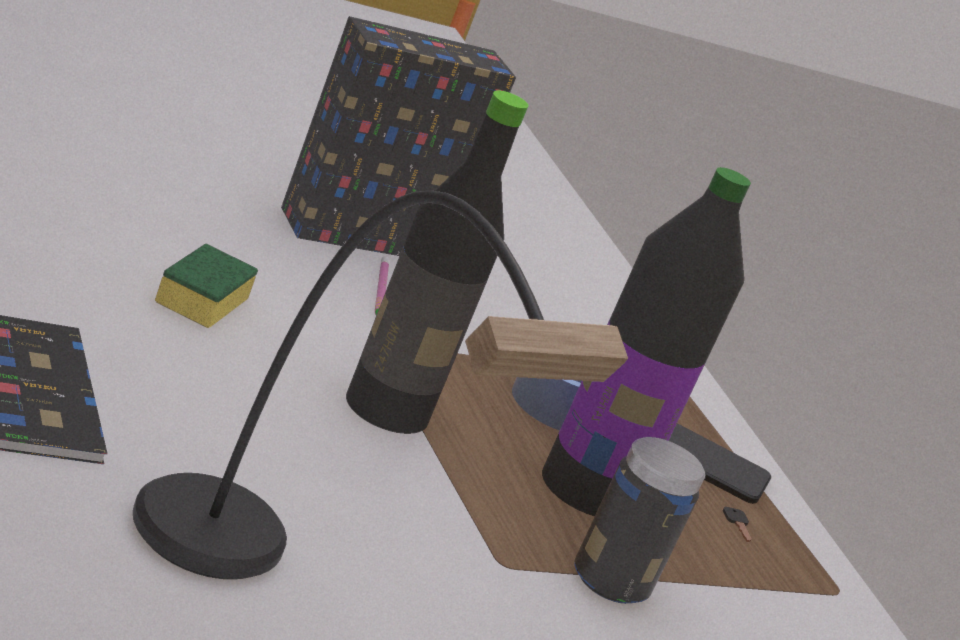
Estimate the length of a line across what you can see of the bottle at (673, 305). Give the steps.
True span ≈ 31.7 cm
Endpoints: (577, 509), (736, 172)
Apparent span = sqrt((736 - 577)^2 + (509 - 172)^2) = 373 px
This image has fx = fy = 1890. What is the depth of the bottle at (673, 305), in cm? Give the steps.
Depth = focal length * true span / apparent span = 1890 * 31.7 / 373 = 160.6 cm
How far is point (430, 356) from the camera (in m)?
1.58
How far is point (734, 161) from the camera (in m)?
5.73
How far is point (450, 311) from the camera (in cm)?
155.9
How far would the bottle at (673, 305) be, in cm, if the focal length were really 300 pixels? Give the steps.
Depth = focal length * true span / apparent span = 300 * 31.7 / 373 = 25.5 cm
